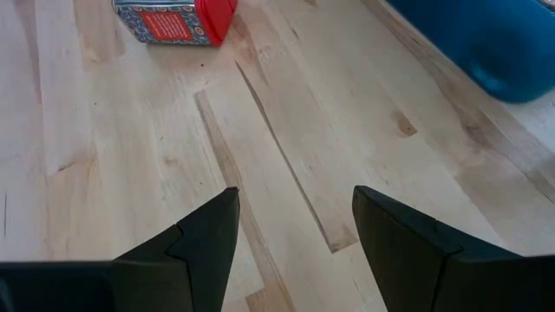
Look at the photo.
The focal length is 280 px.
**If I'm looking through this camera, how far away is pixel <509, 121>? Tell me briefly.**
Pixel <509, 121> sits about 18.0 centimetres away.

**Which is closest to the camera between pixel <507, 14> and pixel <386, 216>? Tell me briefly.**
Pixel <386, 216> is in front.

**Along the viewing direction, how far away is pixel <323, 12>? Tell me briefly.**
Approximately 24.3 centimetres.

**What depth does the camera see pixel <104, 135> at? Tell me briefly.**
I'd estimate 22.9 centimetres.

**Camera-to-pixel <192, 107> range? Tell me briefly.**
22.6 centimetres from the camera.

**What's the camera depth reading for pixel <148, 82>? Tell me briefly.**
The depth is 24.4 centimetres.

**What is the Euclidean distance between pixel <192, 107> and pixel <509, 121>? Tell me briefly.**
About 22.2 centimetres.

